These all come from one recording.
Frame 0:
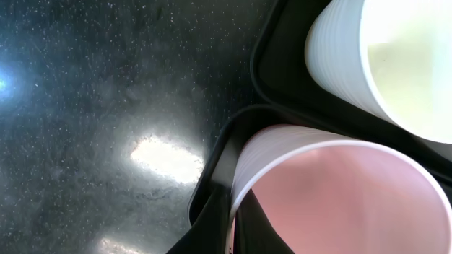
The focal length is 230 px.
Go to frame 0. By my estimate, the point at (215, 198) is 8.9 cm from the camera.
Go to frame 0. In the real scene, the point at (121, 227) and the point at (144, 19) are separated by 14.6 cm, point to point.
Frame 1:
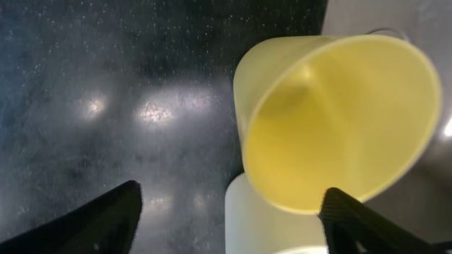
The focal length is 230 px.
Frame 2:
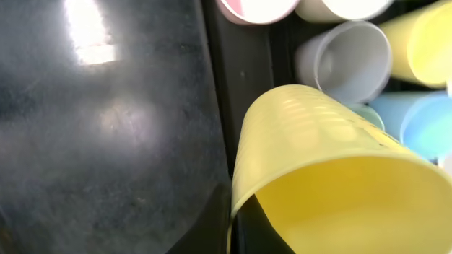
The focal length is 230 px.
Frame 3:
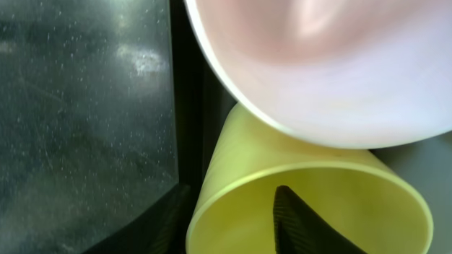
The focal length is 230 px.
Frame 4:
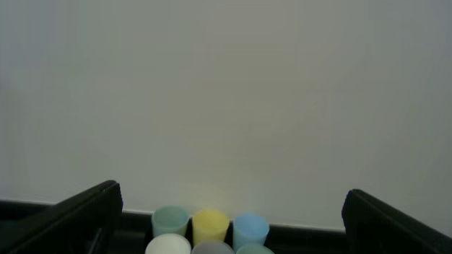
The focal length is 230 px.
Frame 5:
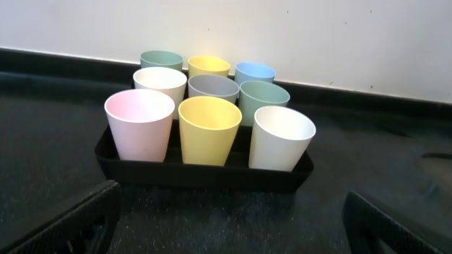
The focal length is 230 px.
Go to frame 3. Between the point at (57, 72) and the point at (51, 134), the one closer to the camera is the point at (57, 72).
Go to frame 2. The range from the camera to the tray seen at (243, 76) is 28.7 cm.
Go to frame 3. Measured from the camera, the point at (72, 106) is 14.3 cm away.
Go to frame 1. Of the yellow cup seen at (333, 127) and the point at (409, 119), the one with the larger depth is the yellow cup seen at (333, 127).
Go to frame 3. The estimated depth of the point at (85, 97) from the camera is 14.0 cm.
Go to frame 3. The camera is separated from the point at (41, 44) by 12.5 cm.
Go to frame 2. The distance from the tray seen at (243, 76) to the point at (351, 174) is 20.0 cm.
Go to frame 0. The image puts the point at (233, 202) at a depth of 8.0 cm.
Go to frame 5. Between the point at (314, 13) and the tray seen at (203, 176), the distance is 37.4 cm.
